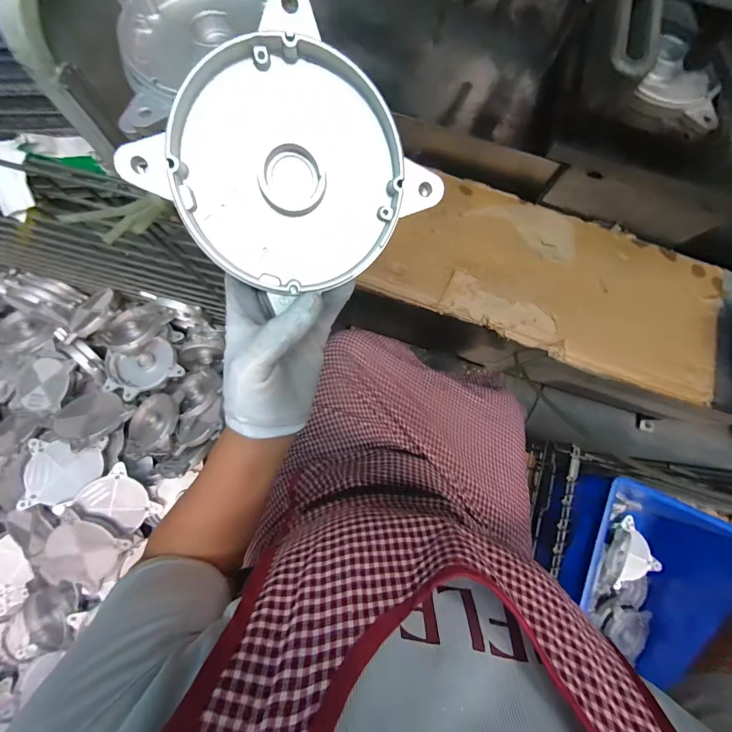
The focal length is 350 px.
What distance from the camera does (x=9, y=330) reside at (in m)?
0.953

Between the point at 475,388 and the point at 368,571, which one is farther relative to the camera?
the point at 475,388

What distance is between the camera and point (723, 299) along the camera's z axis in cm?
48.3

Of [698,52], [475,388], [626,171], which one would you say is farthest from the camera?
[475,388]

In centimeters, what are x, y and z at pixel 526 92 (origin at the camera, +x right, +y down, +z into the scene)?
(21.3, -36.2, 46.0)

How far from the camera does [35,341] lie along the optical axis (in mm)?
933

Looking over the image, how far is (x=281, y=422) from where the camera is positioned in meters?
0.260

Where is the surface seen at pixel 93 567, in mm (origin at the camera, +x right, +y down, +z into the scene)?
(-563, 417, 719)

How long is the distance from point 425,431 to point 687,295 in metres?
0.410

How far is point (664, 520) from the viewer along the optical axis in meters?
1.017

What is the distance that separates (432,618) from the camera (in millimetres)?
215

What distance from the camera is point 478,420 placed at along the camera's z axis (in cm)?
60.3

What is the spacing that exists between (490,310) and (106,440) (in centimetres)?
87.3

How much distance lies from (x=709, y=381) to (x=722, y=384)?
0.066 ft

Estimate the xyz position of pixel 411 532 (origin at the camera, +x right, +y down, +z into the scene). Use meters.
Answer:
(0.033, 0.124, 0.258)

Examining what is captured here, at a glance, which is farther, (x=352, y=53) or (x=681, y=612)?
(x=681, y=612)

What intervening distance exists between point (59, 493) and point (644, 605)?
1.564 m

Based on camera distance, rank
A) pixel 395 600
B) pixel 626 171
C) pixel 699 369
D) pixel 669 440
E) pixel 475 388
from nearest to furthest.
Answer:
pixel 395 600, pixel 626 171, pixel 699 369, pixel 475 388, pixel 669 440

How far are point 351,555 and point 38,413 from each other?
3.484 ft

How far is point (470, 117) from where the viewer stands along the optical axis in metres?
0.460

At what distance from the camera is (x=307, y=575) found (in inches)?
8.77

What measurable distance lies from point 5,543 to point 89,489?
1.080ft
